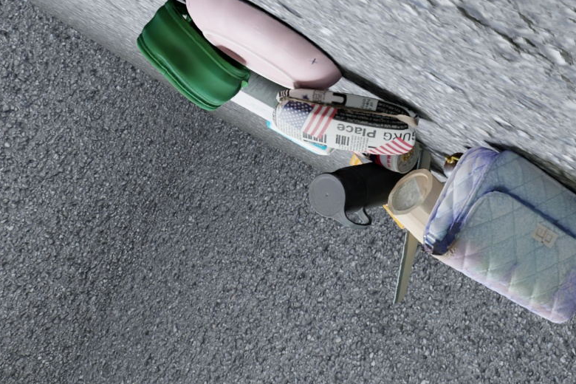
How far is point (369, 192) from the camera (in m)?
0.943
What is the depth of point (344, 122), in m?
0.717
